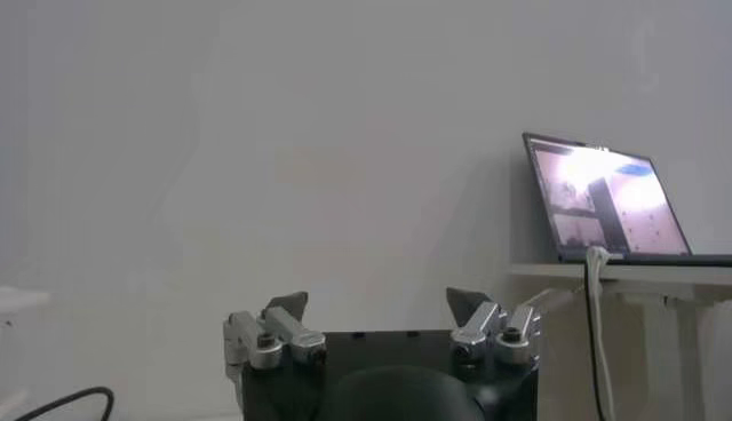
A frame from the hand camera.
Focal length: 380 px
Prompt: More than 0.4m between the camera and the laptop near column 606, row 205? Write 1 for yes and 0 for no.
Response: 1

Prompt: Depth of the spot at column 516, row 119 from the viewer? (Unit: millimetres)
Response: 668mm

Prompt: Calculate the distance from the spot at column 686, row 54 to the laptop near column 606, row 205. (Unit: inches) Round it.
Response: 19in

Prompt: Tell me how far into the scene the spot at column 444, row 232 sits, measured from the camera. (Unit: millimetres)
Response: 599mm

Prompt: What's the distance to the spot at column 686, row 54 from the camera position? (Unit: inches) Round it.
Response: 32in

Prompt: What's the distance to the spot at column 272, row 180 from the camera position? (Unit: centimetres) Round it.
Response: 53cm

